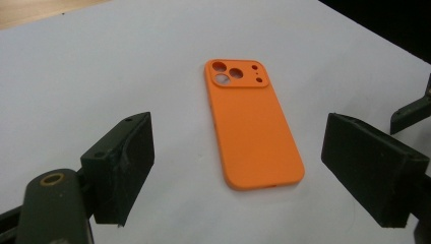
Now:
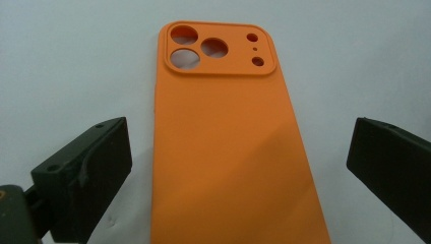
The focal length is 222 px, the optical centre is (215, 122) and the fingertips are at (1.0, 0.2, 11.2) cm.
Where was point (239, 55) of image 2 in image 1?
[249, 76]
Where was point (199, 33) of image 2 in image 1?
[227, 65]
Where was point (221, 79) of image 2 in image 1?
[242, 89]
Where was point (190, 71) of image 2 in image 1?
[225, 85]
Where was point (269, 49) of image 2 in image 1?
[264, 73]
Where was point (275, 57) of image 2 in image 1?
[268, 77]
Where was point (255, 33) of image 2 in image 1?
[256, 64]
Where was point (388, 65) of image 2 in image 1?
[329, 80]
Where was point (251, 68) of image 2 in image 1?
[256, 83]
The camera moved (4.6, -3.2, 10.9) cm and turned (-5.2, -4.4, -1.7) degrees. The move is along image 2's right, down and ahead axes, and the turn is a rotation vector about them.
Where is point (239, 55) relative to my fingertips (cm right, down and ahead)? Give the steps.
Match in image 1: (249, 76)
Lens distortion: small
Corrected for the turn = (249, 76) rotated by (5.2, 4.4, 1.7) degrees = (269, 55)
Shift in x = 269 − 239 = 30 px
Pixels from centre = 269 − 215 = 54 px
Depth = (focal length × move right − pixels from centre × move ahead) ÷ shift = (222 × 4.6 − 54 × 10.9) ÷ 30 = (1021.2 − 588.6) ÷ 30 = 432.6 ÷ 30 = 14.4 cm
Right of the camera = (x − centre x) × depth ÷ focal length = (239 − 215) × 14.4 ÷ 222 = 1.6 cm
Down from the camera = (y − centre y) × depth ÷ focal length = (55 − 122) × 14.4 ÷ 222 = -4.3 cm
Offset = (right, down, depth) − fingertips = (1.6, -4.3, 14.4) − (1.0, 0.2, 11.2) = (0.6, -4.5, 3.2) cm
Between the fingers? no
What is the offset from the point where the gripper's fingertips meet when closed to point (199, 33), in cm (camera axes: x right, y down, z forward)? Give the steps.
Match in image 1: (227, 65)
Lens distortion: small
Corrected for the turn = (227, 65) rotated by (5.2, 4.4, 1.7) degrees = (247, 43)
Shift in x = 247 − 199 = 48 px
Pixels from centre = 247 − 215 = 32 px
Depth = (focal length × move right − pixels from centre × move ahead) ÷ shift = (222 × 4.6 − 32 × 10.9) ÷ 48 = (1021.2 − 348.8) ÷ 48 = 672.4 ÷ 48 = 14.0 cm
Right of the camera = (x − centre x) × depth ÷ focal length = (199 − 215) × 14.0 ÷ 222 = -1.0 cm
Down from the camera = (y − centre y) × depth ÷ focal length = (33 − 122) × 14.0 ÷ 222 = -5.6 cm
Offset = (right, down, depth) − fingertips = (-1.0, -5.6, 14.0) − (1.0, 0.2, 11.2) = (-2.0, -5.8, 2.8) cm
Between the fingers? no
